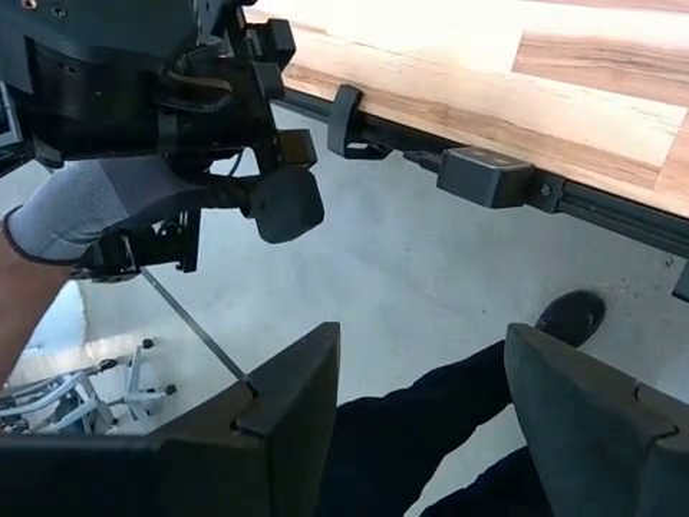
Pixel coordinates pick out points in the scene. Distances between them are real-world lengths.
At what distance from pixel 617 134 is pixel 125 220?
281mm

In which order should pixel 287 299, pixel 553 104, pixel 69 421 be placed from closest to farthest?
pixel 553 104, pixel 287 299, pixel 69 421

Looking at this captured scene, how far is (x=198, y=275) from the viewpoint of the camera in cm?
268.8

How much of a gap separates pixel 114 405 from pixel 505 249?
3.23 metres

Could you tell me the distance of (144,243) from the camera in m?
0.64

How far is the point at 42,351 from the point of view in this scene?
4332 millimetres

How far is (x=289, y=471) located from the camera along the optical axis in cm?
6.8

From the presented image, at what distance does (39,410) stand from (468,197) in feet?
11.87

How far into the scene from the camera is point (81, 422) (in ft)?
9.49

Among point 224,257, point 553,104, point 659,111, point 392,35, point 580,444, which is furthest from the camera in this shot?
point 224,257

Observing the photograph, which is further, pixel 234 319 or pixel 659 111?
pixel 234 319

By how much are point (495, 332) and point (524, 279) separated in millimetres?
185

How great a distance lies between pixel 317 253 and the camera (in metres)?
1.84

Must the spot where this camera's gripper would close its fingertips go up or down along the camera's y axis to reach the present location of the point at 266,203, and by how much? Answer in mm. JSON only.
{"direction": "up", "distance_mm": 47}

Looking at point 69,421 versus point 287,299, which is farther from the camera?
point 69,421

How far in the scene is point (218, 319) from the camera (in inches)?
102.08

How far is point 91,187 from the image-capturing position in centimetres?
24.0

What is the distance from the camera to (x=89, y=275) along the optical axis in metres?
0.59

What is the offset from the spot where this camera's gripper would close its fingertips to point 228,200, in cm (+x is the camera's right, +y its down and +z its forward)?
(-7.8, -4.9, 14.0)

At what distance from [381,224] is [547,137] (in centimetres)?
127.1

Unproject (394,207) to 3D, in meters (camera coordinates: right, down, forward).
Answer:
(0.164, -0.166, 1.512)

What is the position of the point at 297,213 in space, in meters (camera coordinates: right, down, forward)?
(-0.023, -0.022, 0.234)

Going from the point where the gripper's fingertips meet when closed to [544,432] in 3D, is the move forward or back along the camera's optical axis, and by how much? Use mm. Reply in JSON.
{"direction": "back", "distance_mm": 26}

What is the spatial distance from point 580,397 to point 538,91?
0.28 metres

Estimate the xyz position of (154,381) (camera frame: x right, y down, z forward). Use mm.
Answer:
(-1360, 884, 3447)

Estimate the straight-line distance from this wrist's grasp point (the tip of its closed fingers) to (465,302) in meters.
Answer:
1.30

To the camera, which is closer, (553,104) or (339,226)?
(553,104)
